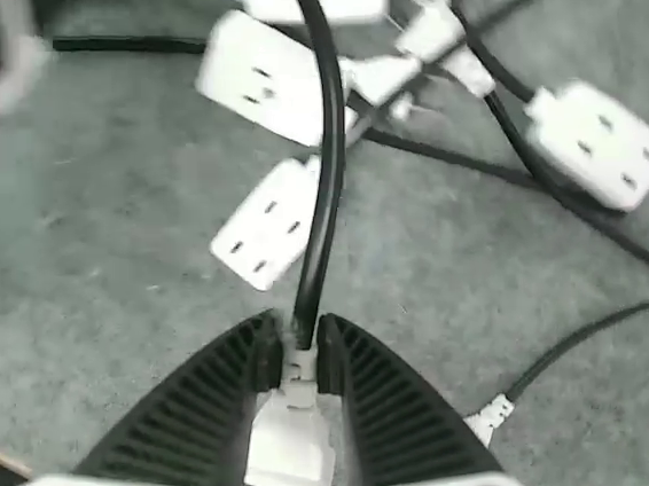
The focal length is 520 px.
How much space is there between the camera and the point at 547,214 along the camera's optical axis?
0.768 ft

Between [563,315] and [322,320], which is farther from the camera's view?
[563,315]

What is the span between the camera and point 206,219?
230mm

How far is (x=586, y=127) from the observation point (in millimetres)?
206

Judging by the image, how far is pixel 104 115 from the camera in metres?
0.218

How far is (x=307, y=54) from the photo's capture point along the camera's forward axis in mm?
191

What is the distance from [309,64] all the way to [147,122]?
0.248 ft

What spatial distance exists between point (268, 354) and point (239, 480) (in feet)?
0.091

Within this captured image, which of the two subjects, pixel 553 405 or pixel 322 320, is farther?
pixel 553 405

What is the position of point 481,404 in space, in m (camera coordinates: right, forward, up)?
(0.076, 0.255, -0.079)

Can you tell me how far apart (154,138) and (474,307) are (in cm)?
16.2

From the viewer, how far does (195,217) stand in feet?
0.753

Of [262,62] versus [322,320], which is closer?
[322,320]

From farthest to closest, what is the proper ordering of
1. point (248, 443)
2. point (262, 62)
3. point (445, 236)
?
point (445, 236) > point (262, 62) > point (248, 443)

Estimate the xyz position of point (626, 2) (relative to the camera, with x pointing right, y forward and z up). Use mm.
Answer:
(124, 213, 98)

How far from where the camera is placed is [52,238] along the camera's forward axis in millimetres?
229

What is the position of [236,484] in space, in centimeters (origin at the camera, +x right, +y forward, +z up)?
(-1.5, 9.1, -4.2)

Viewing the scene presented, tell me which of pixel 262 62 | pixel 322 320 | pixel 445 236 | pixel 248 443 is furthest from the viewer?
pixel 445 236

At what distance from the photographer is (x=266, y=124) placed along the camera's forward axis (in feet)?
0.655

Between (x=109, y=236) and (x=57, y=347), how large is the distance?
6.0cm

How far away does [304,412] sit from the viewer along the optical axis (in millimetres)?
129

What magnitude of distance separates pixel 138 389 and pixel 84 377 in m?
0.025

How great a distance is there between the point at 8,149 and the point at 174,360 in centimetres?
11.7
